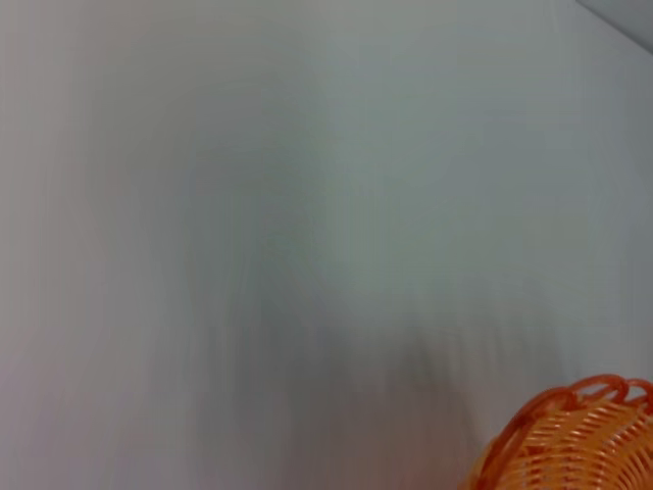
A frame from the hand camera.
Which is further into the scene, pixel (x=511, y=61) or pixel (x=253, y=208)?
pixel (x=511, y=61)
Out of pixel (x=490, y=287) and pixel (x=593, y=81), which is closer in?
pixel (x=490, y=287)
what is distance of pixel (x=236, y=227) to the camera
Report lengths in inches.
9.5
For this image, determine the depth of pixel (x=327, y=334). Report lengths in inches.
10.2
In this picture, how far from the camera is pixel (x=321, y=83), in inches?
11.7
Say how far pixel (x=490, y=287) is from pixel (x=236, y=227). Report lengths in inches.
6.6
